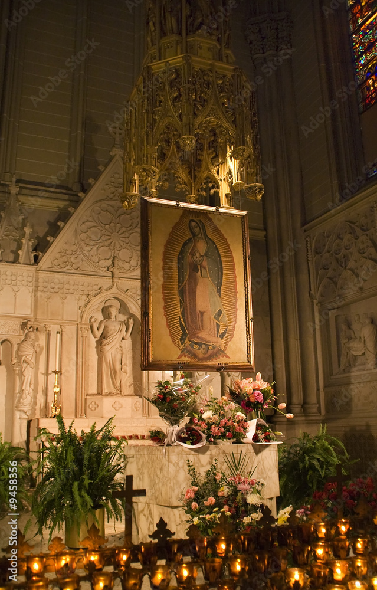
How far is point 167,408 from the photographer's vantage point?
533 cm

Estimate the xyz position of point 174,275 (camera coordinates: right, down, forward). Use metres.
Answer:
(-0.18, -0.26, 7.09)

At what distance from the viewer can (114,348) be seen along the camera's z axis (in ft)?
31.6

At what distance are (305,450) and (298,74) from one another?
30.2 feet

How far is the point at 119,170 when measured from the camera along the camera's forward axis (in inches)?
412

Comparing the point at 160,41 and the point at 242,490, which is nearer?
the point at 242,490

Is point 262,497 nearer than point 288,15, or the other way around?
point 262,497

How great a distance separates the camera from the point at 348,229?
10195mm

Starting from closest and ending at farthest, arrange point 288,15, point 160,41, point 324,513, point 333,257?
point 324,513 < point 160,41 < point 333,257 < point 288,15

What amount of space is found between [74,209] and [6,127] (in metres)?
2.39

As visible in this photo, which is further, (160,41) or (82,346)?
(82,346)

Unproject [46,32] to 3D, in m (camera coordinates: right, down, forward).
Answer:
(-3.19, -5.88, 11.98)

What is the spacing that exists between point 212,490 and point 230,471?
1.59 ft

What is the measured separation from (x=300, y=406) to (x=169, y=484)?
21.9 ft

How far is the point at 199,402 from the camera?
18.9ft

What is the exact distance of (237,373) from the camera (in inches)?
408

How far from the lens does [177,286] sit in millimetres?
7055

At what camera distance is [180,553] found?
3105 mm

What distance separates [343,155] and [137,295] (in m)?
5.13

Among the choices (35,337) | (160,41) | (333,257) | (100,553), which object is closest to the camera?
(100,553)

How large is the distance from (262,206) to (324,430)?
6539 mm

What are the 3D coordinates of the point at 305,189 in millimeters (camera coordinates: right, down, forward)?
(2628, -2369, 12016)

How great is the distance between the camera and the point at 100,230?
10172mm
